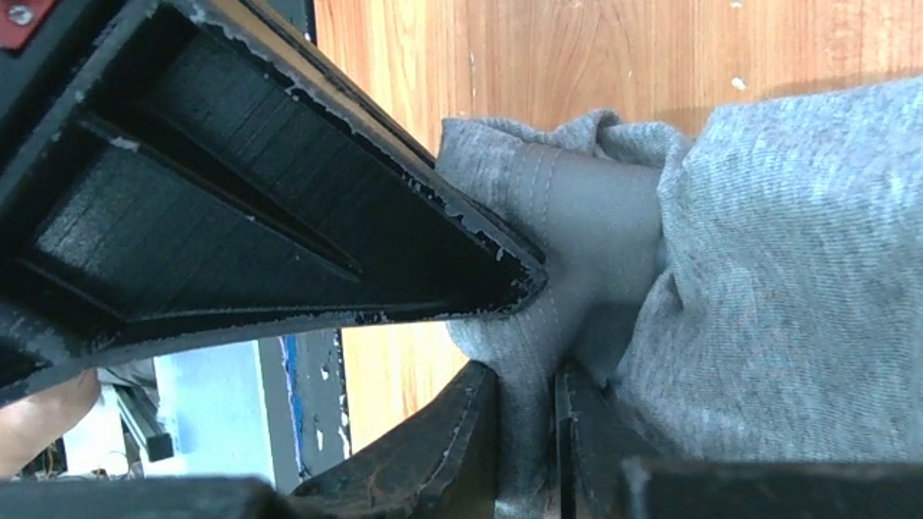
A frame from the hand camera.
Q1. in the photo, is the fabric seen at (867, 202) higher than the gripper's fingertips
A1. yes

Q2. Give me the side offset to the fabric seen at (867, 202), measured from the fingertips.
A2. right: 5 cm

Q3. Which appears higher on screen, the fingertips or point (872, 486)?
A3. the fingertips

